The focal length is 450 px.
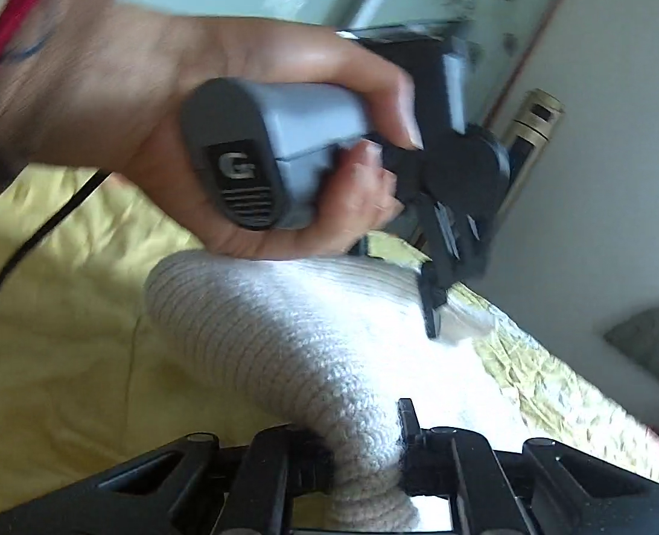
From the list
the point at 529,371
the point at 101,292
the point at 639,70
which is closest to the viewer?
the point at 101,292

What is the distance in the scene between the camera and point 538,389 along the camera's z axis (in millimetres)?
470

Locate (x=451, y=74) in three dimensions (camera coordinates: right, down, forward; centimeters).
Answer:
(5.4, -9.0, 19.0)

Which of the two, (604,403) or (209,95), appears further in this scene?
(604,403)

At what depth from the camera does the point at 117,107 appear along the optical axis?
0.117m

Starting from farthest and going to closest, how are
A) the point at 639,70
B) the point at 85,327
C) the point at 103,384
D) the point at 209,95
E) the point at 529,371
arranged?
the point at 639,70
the point at 529,371
the point at 85,327
the point at 103,384
the point at 209,95

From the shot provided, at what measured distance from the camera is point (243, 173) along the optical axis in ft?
0.404

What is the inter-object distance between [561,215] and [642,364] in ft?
1.815

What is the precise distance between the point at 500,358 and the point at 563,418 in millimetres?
110

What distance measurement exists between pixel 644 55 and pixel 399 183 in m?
1.567

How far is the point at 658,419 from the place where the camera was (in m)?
1.077

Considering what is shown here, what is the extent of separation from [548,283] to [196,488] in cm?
146.5

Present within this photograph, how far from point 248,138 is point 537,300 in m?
1.428

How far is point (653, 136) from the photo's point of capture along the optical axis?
1156 millimetres

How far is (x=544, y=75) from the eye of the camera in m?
1.376

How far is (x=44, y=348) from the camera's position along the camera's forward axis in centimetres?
18.2

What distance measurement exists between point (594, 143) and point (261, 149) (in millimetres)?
1509

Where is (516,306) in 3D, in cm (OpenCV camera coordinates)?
(61.6, 12.4, 139.4)

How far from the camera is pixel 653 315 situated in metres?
1.123

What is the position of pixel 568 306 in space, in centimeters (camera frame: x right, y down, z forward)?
(76.4, 11.7, 129.7)

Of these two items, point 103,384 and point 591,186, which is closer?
point 103,384

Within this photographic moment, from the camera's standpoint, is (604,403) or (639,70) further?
(639,70)

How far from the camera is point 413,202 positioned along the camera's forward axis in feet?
0.794
